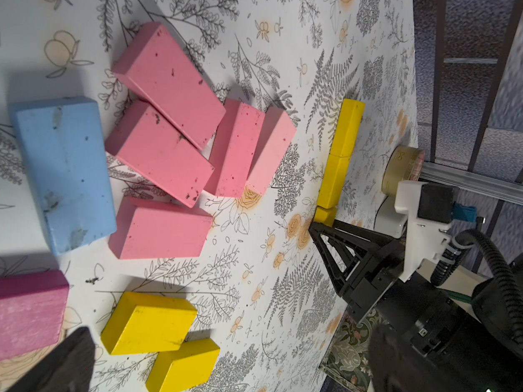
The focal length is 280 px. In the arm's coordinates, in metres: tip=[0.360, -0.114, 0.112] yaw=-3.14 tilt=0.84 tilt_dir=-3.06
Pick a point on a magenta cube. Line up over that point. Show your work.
Magenta cube: pixel (21, 315)
Going straight down, the gripper lands at: (102, 231)
Gap right in the image: about -0.043 m
Gap up in the image: about -0.013 m
Image right, in the arm's axes = (cos(yaw), sin(yaw)) = (cos(-3.14), sin(-3.14)) = (-1.000, -0.002)
Image up, in the arm's axes = (-sin(yaw), cos(yaw)) = (0.002, -1.000)
Move = gap right * image right + gap up * image up = -0.043 * (-1.000, -0.002) + (-0.013) * (0.002, -1.000) = (0.043, 0.013) m
Goal = tip + move = (0.360, -0.114) + (0.043, 0.013) = (0.403, -0.101) m
Distance to move = sqrt(0.043^2 + 0.013^2) = 0.045 m
Lined up before the move (within 0.02 m)? 0.045 >= 0.02, so no
